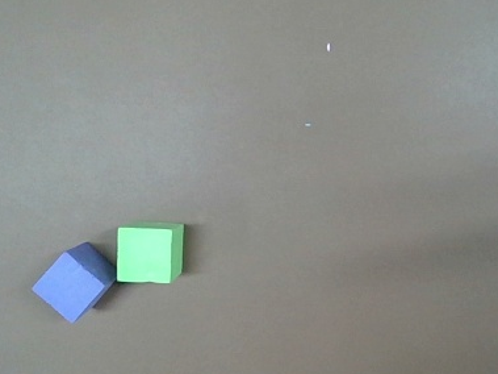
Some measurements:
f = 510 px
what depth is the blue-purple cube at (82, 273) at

~56.3 centimetres

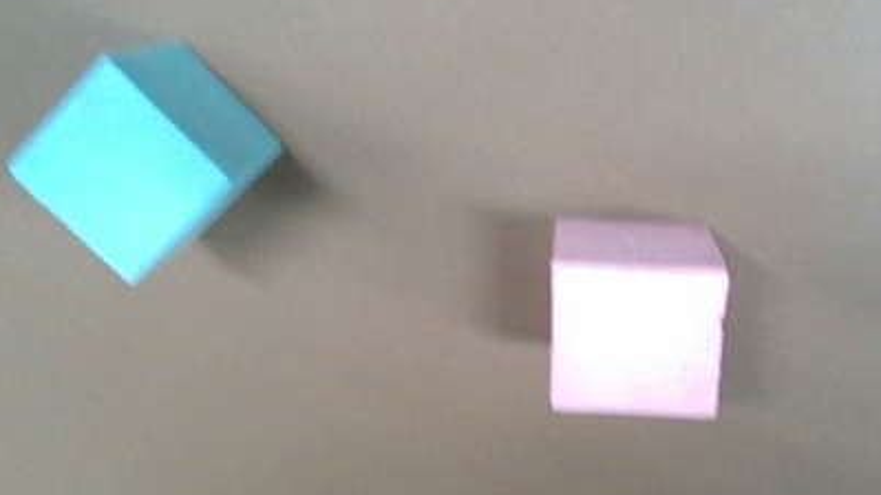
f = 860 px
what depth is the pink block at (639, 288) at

~31.2 centimetres

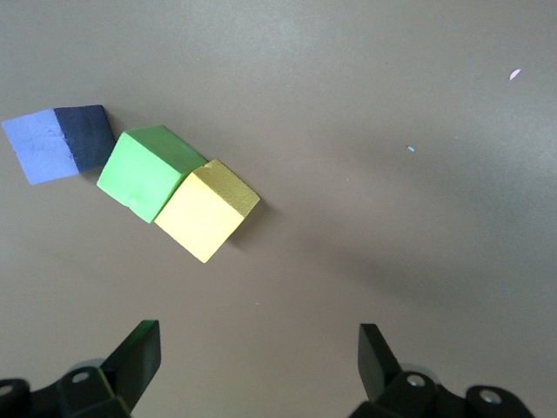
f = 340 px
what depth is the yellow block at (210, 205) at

~28.6 centimetres

